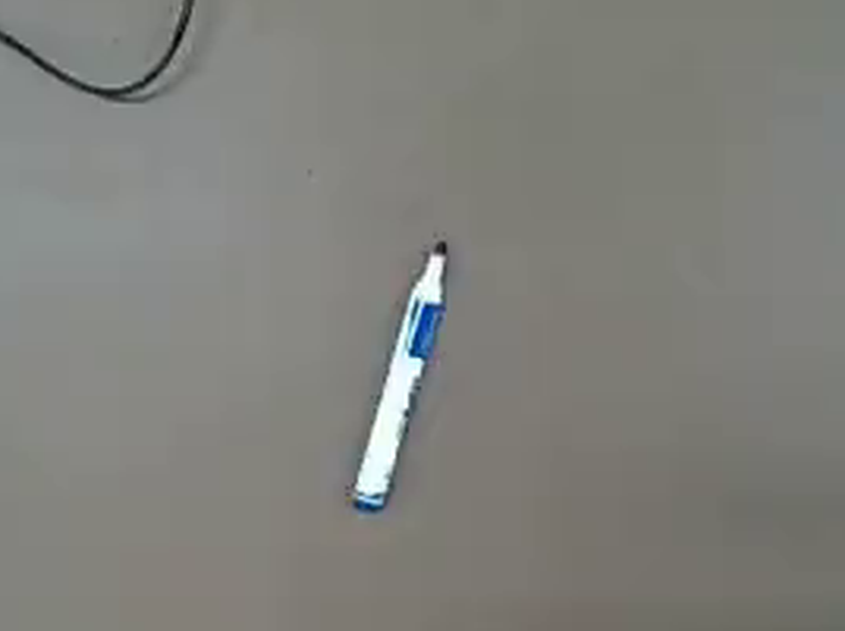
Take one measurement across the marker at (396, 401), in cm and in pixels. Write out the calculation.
Real size ≈ 13.8 cm
Edge pixels: (364, 511), (444, 243)
Size in pixels = √((444 − 364)² + (511 − 243)²) = 280 px
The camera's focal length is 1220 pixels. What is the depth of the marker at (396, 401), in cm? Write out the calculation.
Distance from the camera = focal length × real size ÷ size in pixels = 1220 × 13.8 ÷ 280 = 60.1 cm
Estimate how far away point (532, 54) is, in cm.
59.1
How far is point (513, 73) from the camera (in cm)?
59.2
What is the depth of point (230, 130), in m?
0.60
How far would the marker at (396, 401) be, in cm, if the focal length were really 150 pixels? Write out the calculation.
Distance from the camera = focal length × real size ÷ size in pixels = 150 × 13.8 ÷ 280 = 7.4 cm
